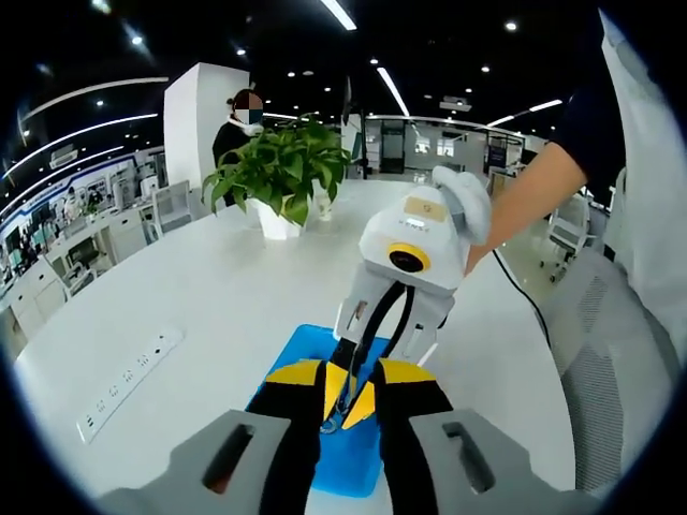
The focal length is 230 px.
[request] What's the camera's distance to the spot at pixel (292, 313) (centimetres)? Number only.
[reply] 34.7
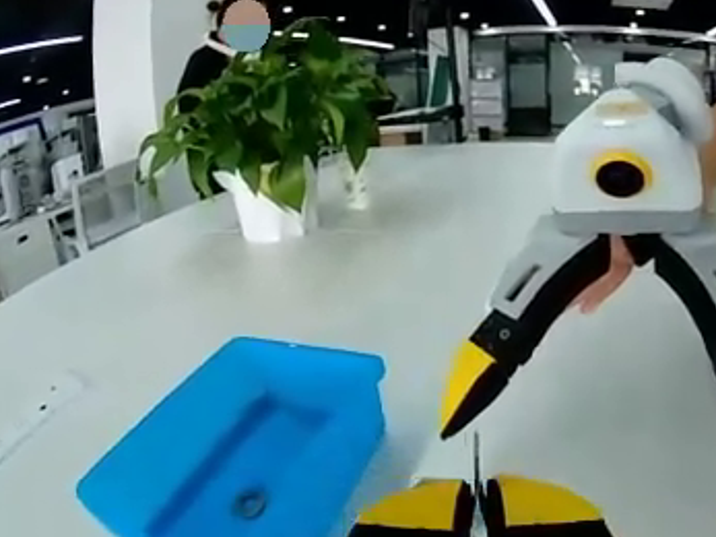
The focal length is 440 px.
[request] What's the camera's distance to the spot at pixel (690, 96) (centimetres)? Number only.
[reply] 14.5
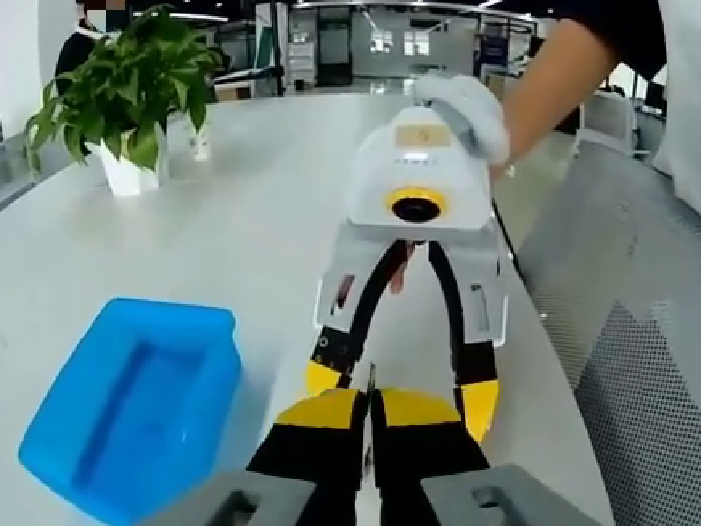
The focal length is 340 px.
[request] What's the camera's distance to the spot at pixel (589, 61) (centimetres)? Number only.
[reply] 20.6
